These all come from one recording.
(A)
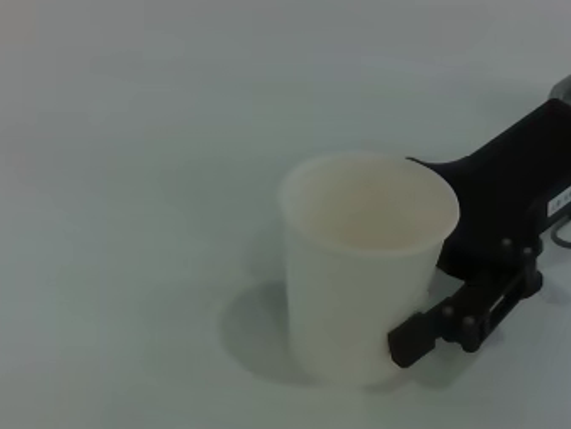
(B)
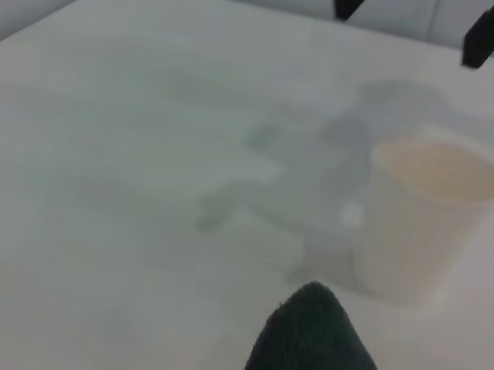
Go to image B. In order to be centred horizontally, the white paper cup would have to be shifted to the left.
